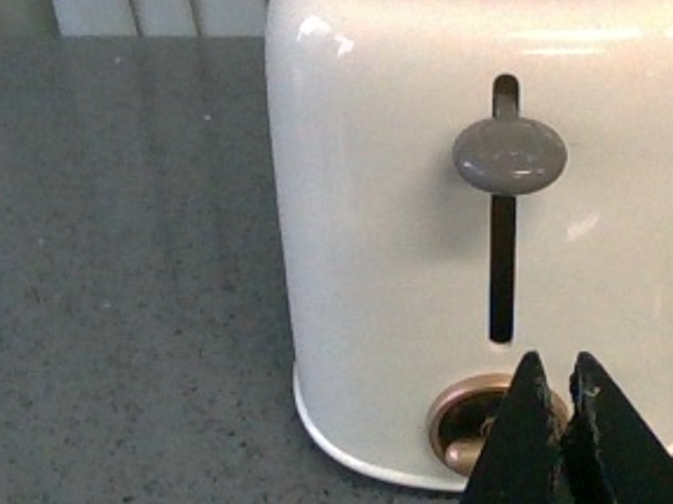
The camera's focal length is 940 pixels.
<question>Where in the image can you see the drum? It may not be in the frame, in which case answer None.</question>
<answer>None</answer>
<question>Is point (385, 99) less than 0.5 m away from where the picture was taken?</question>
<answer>yes</answer>
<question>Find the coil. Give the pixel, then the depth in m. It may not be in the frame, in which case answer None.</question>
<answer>None</answer>
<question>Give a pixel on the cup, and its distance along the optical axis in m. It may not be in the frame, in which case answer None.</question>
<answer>None</answer>
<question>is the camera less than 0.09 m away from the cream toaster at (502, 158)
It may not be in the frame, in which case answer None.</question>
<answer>no</answer>
